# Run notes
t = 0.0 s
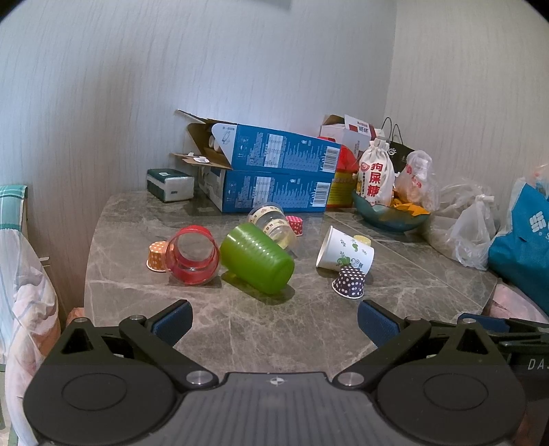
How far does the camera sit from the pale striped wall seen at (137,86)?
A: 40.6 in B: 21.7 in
B: 21.7 in
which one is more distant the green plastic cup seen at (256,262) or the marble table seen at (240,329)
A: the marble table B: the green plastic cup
B: the green plastic cup
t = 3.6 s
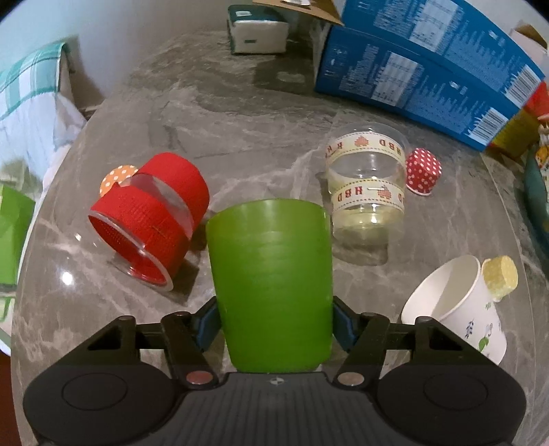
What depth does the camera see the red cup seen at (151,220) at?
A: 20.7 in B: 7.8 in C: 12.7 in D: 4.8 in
D: 4.8 in
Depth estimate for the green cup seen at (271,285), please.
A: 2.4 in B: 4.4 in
B: 4.4 in
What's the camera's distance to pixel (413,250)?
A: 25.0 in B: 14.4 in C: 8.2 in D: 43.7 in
C: 8.2 in
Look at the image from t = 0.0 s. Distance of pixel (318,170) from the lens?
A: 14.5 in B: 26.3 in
B: 26.3 in
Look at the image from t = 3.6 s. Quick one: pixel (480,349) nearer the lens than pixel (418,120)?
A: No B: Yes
B: Yes
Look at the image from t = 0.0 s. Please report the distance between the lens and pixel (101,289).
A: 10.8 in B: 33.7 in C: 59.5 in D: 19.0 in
A: 10.8 in
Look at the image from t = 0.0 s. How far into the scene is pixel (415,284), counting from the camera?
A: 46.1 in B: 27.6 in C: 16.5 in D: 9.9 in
C: 16.5 in
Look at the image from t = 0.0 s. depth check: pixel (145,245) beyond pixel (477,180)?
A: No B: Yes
A: No
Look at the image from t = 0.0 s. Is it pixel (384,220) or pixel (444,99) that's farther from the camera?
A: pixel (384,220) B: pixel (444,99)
B: pixel (444,99)
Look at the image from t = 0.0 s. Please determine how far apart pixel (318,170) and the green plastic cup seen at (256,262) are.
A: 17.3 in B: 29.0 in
A: 17.3 in
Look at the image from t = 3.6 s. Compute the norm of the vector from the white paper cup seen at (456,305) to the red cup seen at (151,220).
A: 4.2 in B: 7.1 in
B: 7.1 in
